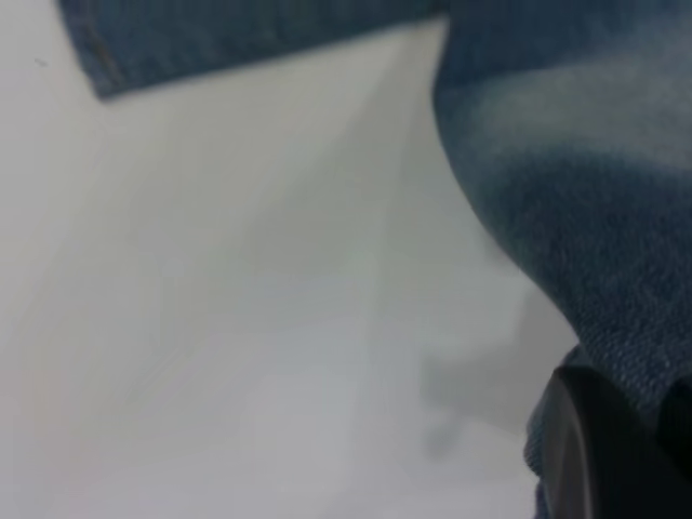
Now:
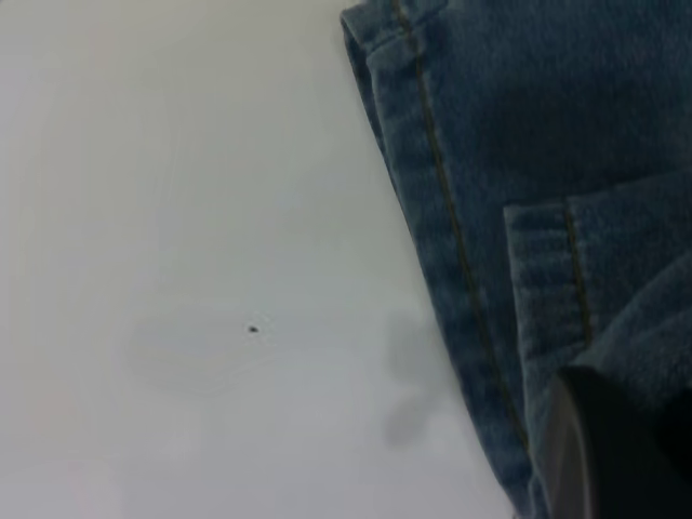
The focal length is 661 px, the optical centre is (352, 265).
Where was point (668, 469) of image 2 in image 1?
on the gripper
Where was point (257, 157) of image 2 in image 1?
out of view
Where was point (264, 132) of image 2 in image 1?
out of view
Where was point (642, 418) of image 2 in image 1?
on the gripper
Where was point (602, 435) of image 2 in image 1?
on the gripper
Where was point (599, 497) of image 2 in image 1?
on the gripper
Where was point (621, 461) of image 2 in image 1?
on the gripper
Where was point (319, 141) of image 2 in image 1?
out of view
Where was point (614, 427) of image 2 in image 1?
on the gripper
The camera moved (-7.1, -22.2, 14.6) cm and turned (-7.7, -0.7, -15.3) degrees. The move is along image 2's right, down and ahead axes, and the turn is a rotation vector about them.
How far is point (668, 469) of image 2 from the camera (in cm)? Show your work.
Same point in image 1: it moves with the camera, so can't triangulate
Depth by eye ≈ 9.6 cm
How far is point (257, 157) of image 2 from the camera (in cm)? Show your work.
Same point in image 1: out of view, so can't triangulate
Depth by eye ≈ 24.0 cm
